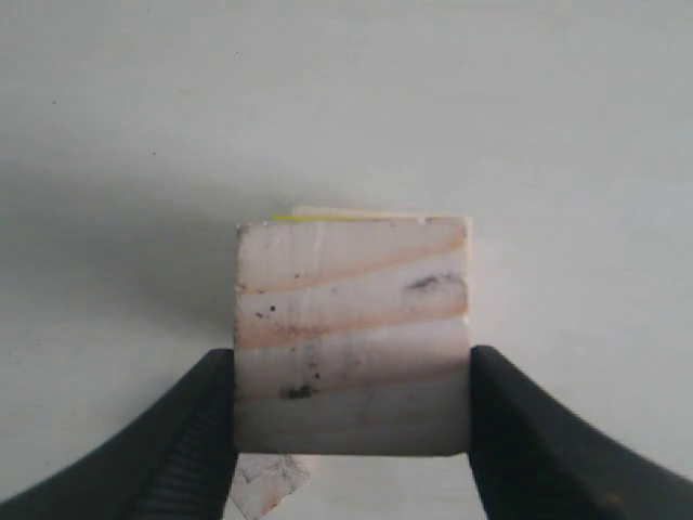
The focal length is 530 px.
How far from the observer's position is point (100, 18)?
12.95 inches

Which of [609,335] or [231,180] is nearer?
[609,335]

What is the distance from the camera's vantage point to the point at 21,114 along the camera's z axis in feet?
1.08

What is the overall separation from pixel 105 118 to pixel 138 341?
0.14m

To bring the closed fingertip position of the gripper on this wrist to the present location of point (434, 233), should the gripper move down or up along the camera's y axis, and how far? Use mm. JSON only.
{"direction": "up", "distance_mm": 35}

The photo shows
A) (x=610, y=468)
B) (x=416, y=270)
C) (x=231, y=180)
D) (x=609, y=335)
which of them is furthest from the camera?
(x=231, y=180)

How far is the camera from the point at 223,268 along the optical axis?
310mm

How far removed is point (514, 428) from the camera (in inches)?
3.45

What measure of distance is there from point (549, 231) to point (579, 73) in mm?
88

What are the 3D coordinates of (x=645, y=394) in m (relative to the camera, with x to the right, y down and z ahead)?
(0.155, 0.080, 0.278)

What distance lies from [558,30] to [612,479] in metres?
0.28

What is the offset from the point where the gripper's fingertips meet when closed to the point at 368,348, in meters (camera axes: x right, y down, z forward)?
(0.003, -0.012, -0.013)

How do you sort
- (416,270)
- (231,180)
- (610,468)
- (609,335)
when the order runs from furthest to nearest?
(231,180), (609,335), (416,270), (610,468)

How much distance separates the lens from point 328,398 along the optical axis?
0.301ft

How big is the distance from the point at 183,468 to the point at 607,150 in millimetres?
277

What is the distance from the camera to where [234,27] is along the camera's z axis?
319 millimetres

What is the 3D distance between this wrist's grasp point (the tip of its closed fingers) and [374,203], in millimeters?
190

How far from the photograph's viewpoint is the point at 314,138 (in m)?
0.31

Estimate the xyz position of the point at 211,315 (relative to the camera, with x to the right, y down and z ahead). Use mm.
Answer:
(-77, 44, 309)

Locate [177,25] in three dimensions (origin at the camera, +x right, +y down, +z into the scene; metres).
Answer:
(-0.100, -0.128, 0.323)

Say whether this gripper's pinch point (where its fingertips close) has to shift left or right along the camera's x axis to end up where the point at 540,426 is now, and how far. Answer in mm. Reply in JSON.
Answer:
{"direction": "right", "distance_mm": 28}

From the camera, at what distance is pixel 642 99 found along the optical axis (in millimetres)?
288

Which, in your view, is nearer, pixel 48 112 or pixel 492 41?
pixel 492 41

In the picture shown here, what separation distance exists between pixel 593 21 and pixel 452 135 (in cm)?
9.8

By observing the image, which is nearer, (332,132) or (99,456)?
(99,456)

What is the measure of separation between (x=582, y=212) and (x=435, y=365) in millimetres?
215

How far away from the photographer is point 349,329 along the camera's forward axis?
10.8 centimetres
